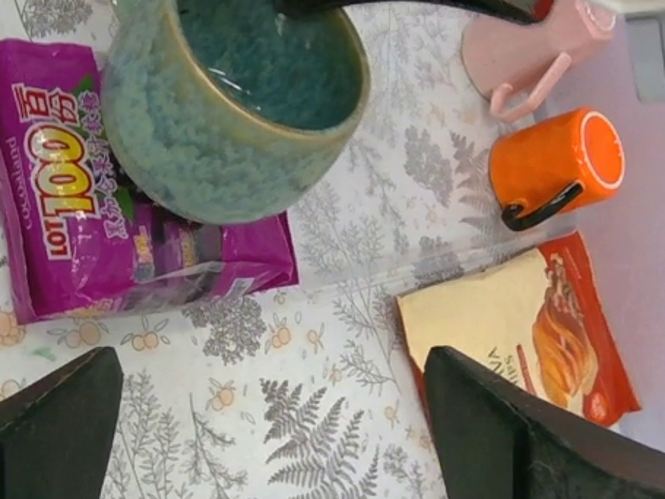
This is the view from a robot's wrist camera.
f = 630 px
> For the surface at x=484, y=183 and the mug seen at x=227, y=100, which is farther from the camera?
the surface at x=484, y=183
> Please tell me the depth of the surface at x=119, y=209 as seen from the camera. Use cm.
28.9 cm
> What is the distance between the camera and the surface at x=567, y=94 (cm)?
65.8 cm
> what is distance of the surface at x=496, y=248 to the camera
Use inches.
23.4 in
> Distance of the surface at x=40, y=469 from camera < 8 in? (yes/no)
yes
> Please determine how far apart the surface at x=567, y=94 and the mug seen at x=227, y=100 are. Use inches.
20.5 in
